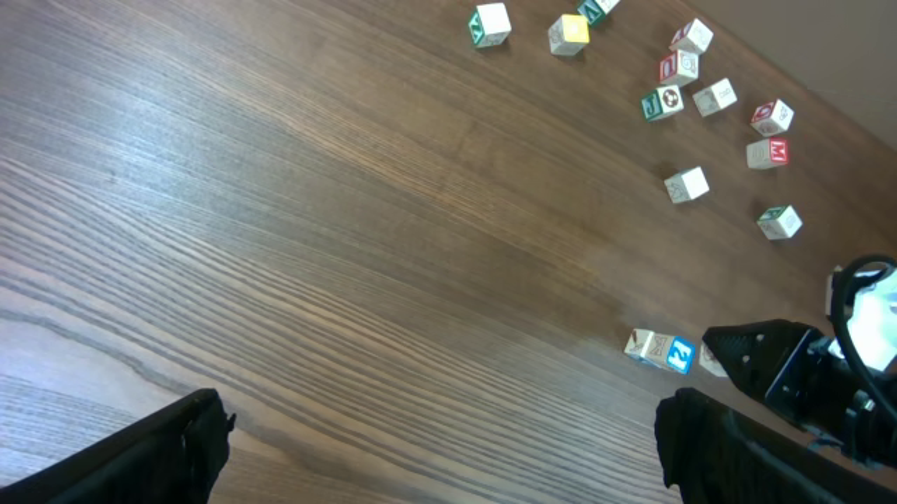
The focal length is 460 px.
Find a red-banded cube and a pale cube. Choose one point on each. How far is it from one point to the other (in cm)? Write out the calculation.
Red-banded cube: at (767, 151), depth ≈ 55.4 cm
Pale cube: at (491, 21), depth ≈ 45.5 cm
Gap in the image plane ≈ 36.6 cm
Depth gap = 55.4 − 45.5 = 9.9 cm
Straight-line distance = √(gap in the image plane² + depth gap²) = √(36.6² + 9.9²) = 37.9 cm
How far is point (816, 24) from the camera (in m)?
0.54
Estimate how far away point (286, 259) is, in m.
0.41
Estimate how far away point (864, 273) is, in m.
0.35
